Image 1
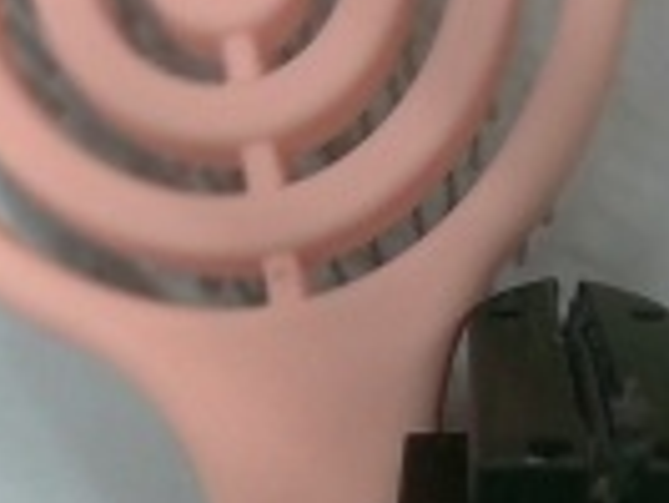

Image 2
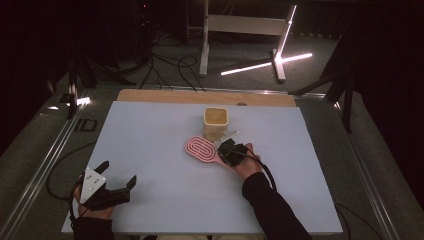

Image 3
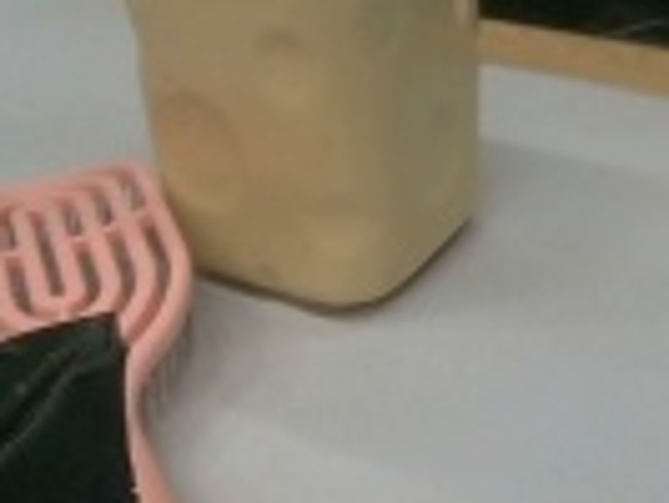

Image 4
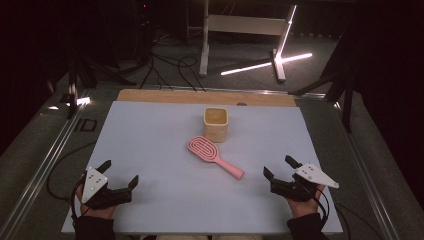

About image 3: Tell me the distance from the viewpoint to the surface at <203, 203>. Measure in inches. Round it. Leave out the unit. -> 13
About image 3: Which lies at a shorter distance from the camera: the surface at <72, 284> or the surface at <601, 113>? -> surface at <72, 284>
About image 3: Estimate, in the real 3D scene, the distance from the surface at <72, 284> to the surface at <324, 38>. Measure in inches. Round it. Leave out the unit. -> 4
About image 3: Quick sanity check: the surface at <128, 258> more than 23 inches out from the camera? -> no
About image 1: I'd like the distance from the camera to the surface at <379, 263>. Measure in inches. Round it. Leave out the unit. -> 4
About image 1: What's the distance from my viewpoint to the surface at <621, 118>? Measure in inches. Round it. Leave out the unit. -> 5
